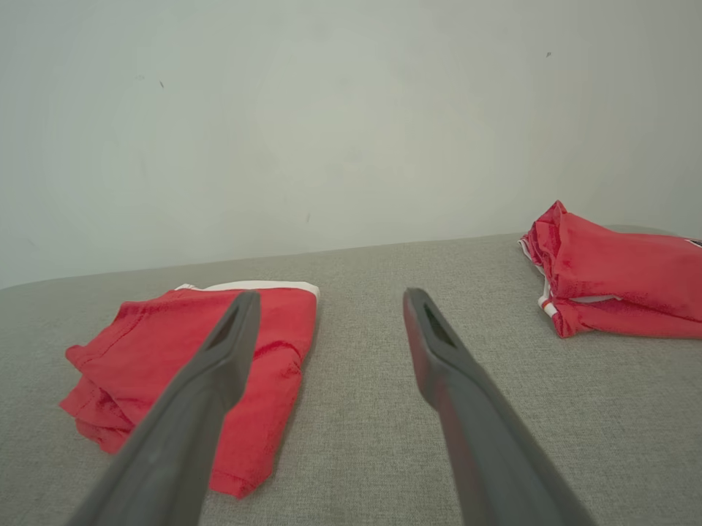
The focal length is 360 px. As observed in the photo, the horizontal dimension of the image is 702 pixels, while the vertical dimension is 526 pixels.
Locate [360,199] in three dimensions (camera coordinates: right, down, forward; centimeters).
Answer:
(1.6, -10.9, 62.3)

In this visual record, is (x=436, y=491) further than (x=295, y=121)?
No

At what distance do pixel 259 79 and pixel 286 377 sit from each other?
19.42 inches

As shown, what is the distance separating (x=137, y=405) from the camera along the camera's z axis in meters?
0.21

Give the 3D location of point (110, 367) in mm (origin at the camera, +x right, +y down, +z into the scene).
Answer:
(-165, 71, 234)

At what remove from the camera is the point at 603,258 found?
306 millimetres

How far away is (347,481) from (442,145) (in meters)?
0.52

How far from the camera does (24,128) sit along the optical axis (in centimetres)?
62.3

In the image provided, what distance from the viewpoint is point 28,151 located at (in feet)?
2.09

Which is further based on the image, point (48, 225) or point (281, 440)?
point (48, 225)

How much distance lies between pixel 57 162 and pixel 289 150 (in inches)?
17.10

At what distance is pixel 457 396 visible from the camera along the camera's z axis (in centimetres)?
7.4

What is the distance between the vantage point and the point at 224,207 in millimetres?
650

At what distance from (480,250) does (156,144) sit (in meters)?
0.55

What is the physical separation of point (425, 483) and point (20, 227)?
0.90 meters

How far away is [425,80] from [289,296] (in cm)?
41.2

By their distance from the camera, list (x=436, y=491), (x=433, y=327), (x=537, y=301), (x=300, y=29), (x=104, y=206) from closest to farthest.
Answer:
1. (x=433, y=327)
2. (x=436, y=491)
3. (x=537, y=301)
4. (x=300, y=29)
5. (x=104, y=206)

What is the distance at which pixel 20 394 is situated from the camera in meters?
0.29

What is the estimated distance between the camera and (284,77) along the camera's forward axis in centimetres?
56.0

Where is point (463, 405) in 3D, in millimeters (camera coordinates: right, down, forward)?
(23, 29, 71)

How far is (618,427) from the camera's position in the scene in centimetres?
20.4

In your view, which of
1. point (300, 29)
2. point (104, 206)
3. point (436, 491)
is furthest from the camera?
point (104, 206)

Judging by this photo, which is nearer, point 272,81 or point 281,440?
point 281,440
